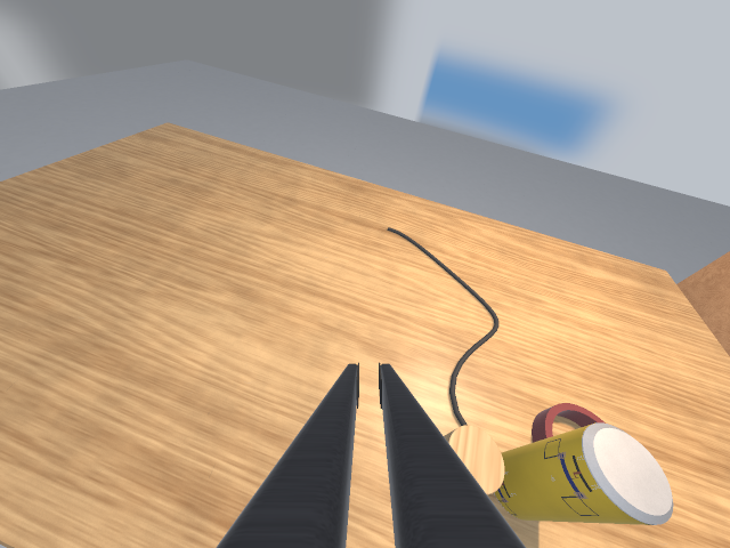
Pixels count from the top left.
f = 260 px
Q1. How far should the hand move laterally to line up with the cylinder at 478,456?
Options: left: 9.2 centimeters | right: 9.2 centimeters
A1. right: 9.2 centimeters

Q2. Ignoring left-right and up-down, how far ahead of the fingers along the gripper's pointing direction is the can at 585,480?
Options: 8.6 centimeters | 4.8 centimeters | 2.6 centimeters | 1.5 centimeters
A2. 2.6 centimeters

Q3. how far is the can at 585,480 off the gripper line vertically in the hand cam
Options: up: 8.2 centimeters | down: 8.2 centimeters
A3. down: 8.2 centimeters

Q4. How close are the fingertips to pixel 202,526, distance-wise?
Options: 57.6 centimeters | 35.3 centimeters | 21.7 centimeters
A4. 21.7 centimeters

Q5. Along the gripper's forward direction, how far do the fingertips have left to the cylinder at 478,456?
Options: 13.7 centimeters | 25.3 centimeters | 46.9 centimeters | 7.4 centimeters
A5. 7.4 centimeters

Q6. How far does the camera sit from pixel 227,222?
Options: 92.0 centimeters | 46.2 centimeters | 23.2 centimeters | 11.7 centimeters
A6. 46.2 centimeters

